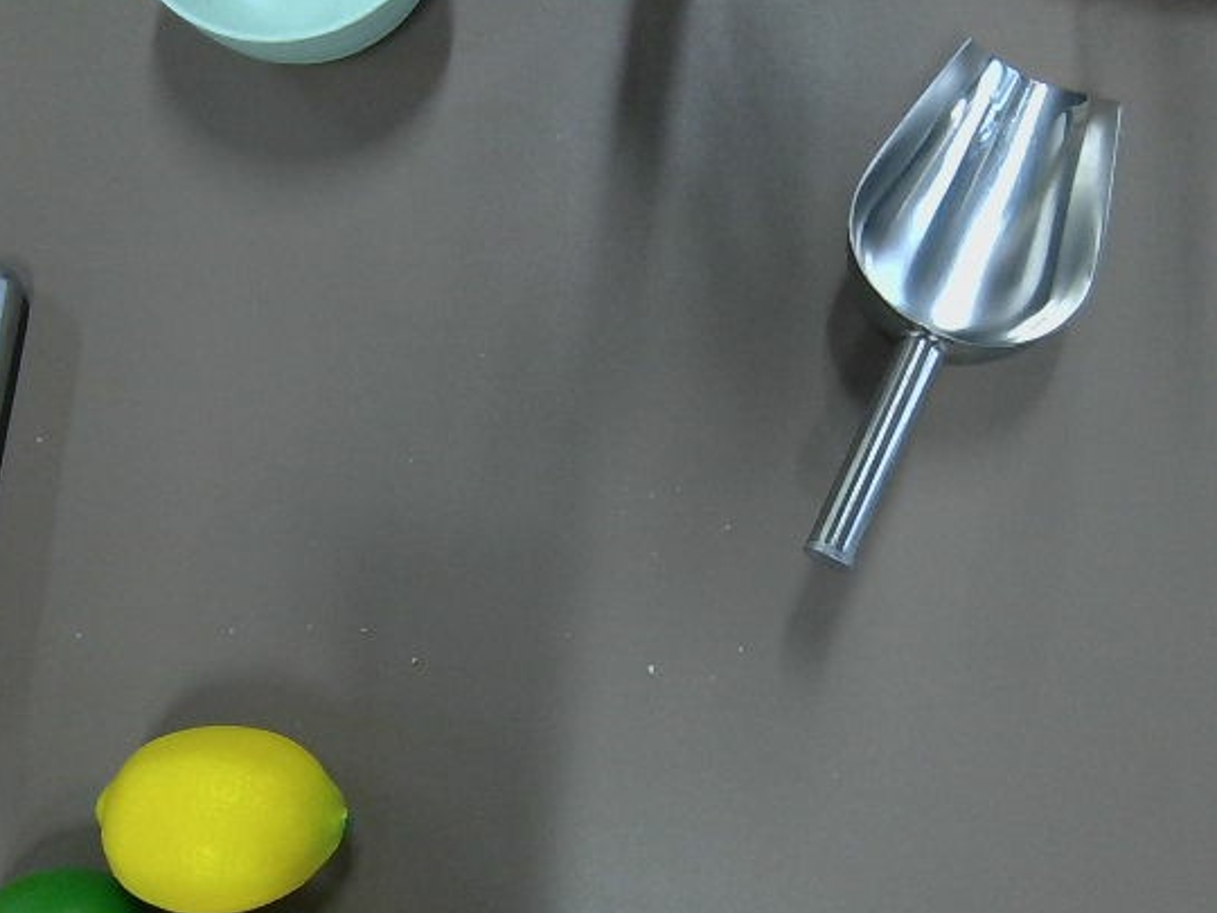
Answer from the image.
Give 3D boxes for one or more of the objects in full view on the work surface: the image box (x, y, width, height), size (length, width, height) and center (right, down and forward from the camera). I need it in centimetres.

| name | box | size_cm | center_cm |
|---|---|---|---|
| metal ice scoop | [807, 41, 313, 525] | [22.7, 9.3, 5.6] | [13.2, -6.0, 41.3] |

